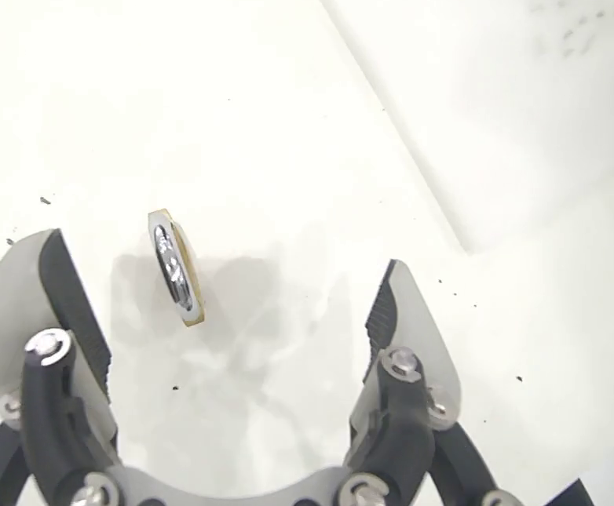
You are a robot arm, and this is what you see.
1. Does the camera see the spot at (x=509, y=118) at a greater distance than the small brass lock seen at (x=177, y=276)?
yes
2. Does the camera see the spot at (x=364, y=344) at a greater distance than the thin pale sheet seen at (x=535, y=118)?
no
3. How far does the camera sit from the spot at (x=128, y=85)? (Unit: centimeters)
16 centimeters or so.
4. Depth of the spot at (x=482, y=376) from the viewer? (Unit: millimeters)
Somewhere near 201 millimeters.
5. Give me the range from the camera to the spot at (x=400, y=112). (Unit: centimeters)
Depth: 19 centimeters.
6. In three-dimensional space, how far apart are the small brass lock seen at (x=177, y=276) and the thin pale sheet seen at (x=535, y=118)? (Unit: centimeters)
Approximately 20 centimeters.
